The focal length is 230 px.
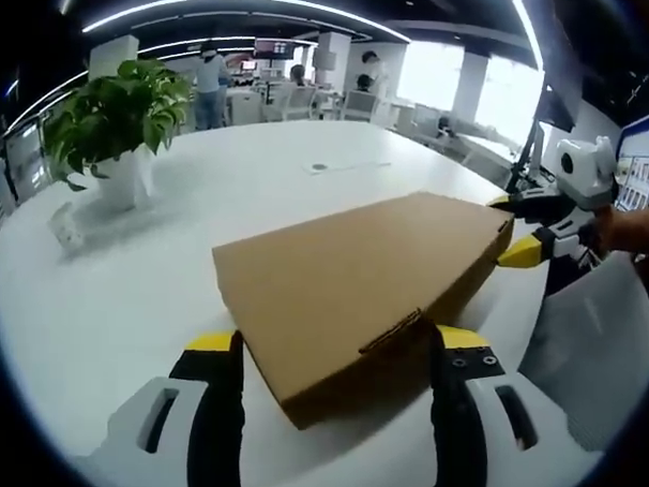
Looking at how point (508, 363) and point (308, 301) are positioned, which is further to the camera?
point (508, 363)

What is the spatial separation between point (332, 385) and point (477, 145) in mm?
2500

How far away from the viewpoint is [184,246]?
1.002ft

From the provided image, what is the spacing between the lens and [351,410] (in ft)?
0.571

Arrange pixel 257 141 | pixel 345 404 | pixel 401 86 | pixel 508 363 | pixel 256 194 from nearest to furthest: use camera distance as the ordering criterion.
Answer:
pixel 345 404 < pixel 508 363 < pixel 256 194 < pixel 257 141 < pixel 401 86

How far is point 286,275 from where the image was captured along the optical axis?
14.3cm

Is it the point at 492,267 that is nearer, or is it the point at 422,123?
the point at 492,267

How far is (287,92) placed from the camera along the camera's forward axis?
91.86 inches

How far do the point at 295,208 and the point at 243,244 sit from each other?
0.232 metres

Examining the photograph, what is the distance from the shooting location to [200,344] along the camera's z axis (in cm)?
8.7

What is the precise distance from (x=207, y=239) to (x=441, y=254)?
32.0 centimetres

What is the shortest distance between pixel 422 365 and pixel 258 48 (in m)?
3.710

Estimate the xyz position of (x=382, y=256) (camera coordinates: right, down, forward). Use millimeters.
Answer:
(40, 9, 153)

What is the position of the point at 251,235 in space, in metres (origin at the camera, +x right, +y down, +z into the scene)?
(-0.115, -0.012, 0.345)

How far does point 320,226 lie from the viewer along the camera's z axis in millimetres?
208

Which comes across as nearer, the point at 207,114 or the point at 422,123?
the point at 207,114

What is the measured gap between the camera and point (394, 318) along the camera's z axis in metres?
0.104

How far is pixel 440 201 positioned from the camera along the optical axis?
10.05 inches

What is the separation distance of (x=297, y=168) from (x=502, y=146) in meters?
3.723

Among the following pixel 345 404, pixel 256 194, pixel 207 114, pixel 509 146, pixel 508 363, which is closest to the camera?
pixel 345 404

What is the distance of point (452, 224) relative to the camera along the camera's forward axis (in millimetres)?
193

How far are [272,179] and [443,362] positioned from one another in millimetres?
492

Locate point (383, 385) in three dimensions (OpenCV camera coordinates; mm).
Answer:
(59, 146, 195)
